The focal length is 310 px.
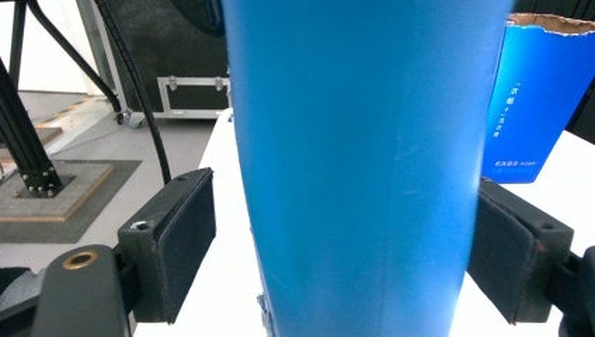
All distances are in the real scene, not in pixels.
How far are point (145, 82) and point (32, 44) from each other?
1.265 meters

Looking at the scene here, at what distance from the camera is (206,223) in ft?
0.314

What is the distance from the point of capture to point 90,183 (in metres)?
1.415

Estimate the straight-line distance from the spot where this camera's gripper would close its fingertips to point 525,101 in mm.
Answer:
279

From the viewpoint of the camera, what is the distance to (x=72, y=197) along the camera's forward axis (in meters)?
1.323

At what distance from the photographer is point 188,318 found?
0.200 m

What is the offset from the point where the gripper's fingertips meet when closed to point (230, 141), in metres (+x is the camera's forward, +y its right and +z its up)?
(0.306, -0.100, 0.043)

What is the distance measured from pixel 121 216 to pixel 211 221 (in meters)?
1.358

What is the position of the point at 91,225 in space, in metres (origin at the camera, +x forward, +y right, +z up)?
(1.208, -0.819, -0.230)

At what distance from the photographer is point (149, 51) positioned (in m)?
1.691

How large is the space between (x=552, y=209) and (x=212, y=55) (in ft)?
5.557

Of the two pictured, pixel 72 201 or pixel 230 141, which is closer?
pixel 230 141

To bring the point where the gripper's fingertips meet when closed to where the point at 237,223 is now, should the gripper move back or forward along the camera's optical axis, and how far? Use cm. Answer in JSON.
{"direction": "forward", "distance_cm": 16.5}

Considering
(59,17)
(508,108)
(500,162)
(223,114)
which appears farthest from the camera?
(59,17)

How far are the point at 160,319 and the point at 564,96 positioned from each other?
14.62 inches

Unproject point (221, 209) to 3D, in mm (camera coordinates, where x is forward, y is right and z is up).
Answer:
(294, -73, -41)

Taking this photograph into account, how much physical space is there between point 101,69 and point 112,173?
927 millimetres

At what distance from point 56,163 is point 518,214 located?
6.431 feet

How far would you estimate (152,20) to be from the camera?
1606 millimetres

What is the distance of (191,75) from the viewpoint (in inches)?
68.69

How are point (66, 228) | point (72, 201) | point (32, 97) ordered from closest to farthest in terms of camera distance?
point (66, 228)
point (72, 201)
point (32, 97)

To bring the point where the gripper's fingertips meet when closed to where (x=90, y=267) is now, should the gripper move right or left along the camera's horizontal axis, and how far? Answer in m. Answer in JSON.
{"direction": "left", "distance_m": 0.050}

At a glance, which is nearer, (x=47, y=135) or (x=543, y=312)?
(x=543, y=312)

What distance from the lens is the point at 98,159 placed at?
1.635 meters

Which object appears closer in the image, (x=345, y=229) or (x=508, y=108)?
(x=345, y=229)

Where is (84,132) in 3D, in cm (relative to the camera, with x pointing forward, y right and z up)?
(191.5, -134.3, 22.2)

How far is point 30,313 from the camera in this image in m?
0.057
